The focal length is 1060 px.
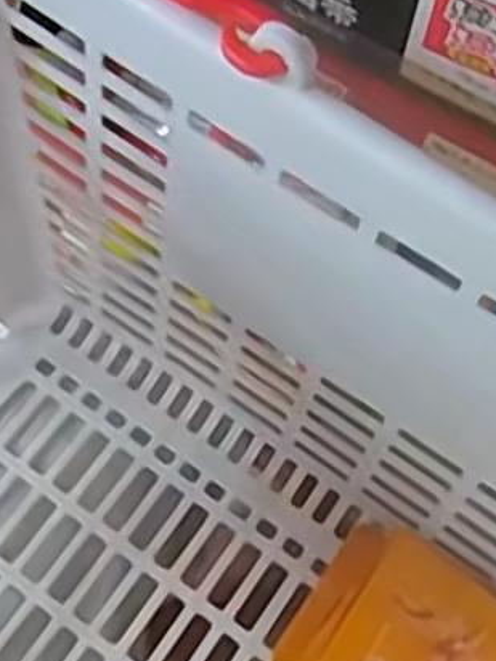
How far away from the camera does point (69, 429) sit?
0.472m

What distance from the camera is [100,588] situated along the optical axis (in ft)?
1.469

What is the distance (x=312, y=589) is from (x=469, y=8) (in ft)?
0.794

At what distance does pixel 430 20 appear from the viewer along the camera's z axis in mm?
372

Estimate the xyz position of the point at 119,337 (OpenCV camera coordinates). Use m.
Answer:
(-0.058, 0.003, 0.482)

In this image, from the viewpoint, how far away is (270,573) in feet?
1.487

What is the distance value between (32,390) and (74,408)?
0.020 metres

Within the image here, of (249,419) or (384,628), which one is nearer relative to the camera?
(384,628)

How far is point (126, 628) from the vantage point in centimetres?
44.2

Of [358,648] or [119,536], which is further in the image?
[119,536]

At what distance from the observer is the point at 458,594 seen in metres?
0.424

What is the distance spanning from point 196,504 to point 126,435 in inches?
1.69

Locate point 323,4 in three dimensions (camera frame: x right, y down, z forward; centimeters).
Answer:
(2.9, -12.6, 39.6)

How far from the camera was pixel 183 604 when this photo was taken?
1.465 ft

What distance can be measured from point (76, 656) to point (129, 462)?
0.259 feet

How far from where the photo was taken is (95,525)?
0.456 meters

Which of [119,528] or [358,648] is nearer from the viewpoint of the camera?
[358,648]

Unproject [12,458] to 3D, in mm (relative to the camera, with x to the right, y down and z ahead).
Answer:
(-101, 54, 465)

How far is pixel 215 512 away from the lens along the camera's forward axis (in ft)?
1.517

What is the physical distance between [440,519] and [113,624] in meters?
0.138

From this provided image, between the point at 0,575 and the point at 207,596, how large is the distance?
0.085m
